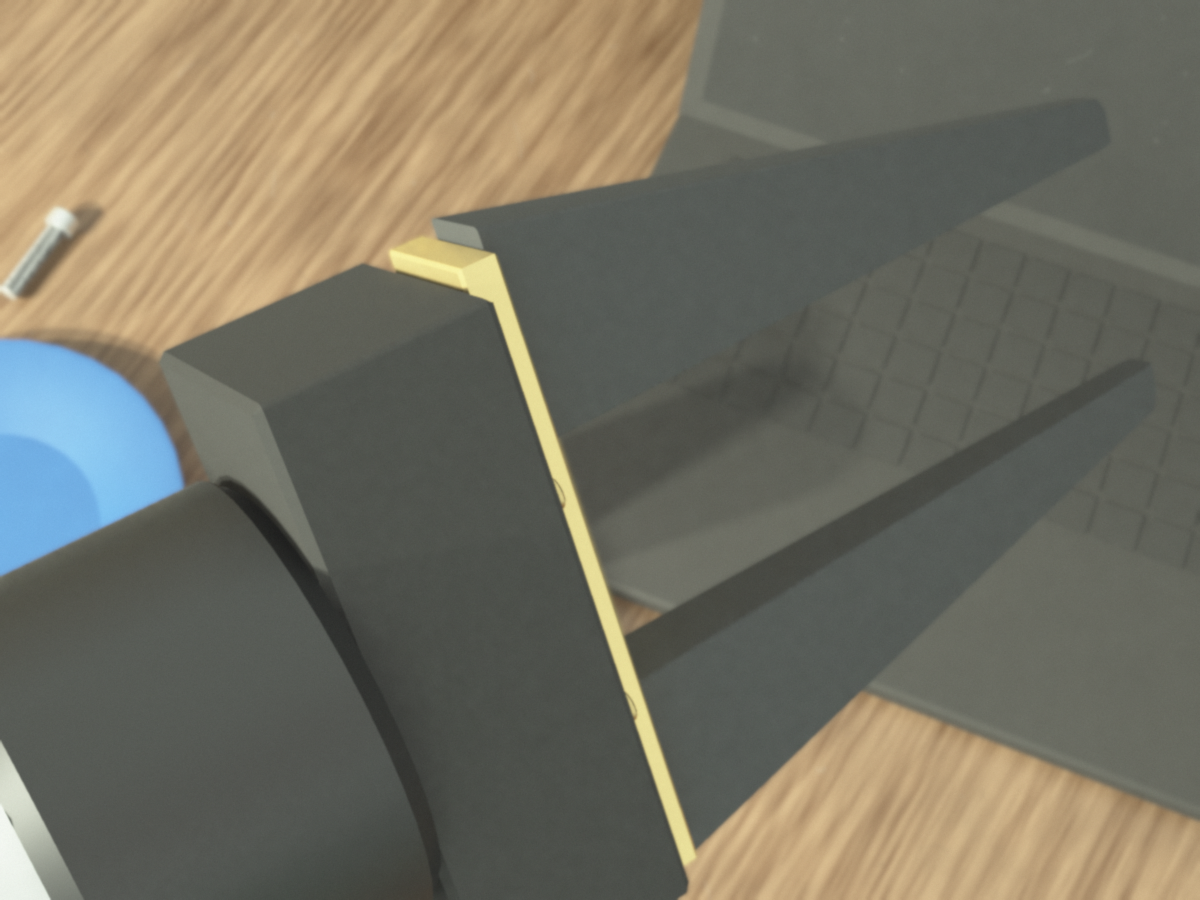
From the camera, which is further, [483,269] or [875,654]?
[875,654]

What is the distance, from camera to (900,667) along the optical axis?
64.0 cm

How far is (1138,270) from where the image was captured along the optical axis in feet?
2.336

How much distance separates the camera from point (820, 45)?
0.703m

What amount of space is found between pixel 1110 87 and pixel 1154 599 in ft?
0.655

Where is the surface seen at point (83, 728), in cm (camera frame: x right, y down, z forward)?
(-5.8, 3.1, 19.3)

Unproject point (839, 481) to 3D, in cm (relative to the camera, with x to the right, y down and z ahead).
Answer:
(9.4, 1.2, 67.2)

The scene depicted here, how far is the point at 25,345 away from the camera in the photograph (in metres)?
0.688

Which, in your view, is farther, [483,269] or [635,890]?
[635,890]

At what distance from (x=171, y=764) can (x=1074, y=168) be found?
1.893 ft

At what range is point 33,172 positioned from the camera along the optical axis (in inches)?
29.36

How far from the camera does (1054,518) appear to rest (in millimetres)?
664

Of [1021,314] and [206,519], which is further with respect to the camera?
[1021,314]

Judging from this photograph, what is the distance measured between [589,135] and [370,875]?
58.0 cm

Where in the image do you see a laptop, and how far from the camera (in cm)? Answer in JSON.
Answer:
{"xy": [955, 368], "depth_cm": 69.2}

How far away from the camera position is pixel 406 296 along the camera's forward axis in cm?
22.2

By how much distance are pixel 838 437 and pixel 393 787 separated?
491 millimetres

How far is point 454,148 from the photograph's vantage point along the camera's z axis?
751mm
